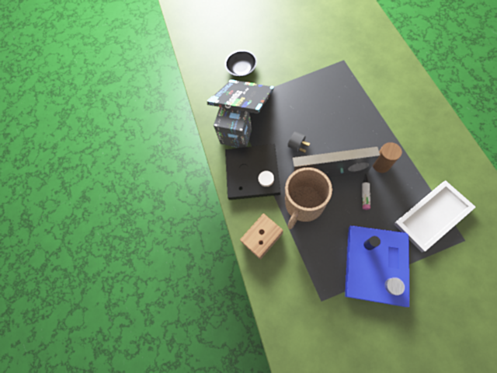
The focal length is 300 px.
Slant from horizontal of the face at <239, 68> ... 0°
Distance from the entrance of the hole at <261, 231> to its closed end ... 1.1 centimeters
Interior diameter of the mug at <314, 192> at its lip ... 8.7 centimeters
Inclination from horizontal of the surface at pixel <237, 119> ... 0°
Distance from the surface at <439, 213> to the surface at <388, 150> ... 18.3 centimeters
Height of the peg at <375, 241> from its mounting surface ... 4.7 centimeters
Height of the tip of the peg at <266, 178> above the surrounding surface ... 1.2 centimeters
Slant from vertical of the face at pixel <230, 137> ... 0°
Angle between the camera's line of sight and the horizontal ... 69°
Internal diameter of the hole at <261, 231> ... 1.4 centimeters
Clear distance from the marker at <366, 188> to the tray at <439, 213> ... 6.1 centimeters
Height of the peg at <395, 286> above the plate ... 1.6 centimeters
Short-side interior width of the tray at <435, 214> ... 6.4 centimeters
